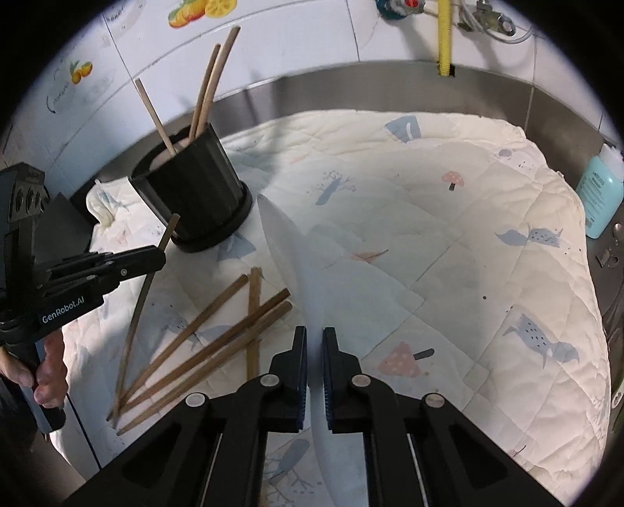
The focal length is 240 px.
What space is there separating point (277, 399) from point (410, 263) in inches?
5.86

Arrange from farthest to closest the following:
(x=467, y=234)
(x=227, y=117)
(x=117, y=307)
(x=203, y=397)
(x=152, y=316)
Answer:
1. (x=227, y=117)
2. (x=117, y=307)
3. (x=152, y=316)
4. (x=467, y=234)
5. (x=203, y=397)

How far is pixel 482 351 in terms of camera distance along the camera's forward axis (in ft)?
0.421

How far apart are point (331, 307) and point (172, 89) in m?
0.380

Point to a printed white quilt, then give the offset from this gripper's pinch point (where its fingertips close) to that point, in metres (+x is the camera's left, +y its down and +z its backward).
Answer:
[468, 241], offset (-0.135, -0.061, -0.048)

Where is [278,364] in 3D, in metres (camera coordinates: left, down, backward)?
(0.014, 0.038, -0.089)

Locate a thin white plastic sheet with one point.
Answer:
[296,257]

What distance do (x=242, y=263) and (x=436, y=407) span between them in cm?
19.9

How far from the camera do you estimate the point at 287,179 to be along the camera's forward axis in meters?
0.276

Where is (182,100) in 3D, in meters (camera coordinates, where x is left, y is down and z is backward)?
(0.199, -0.258, -0.256)

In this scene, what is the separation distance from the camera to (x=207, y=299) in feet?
0.674

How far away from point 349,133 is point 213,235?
210 millimetres

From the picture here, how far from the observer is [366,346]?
6.08 inches

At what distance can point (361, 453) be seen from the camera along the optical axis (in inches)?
4.50

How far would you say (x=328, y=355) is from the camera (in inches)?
3.78

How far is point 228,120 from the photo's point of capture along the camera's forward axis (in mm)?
277

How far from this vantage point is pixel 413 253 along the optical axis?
0.185 meters

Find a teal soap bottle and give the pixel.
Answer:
(599, 195)

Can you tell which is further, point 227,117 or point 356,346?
point 227,117

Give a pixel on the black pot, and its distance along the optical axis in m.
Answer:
[195,195], 0.199 m
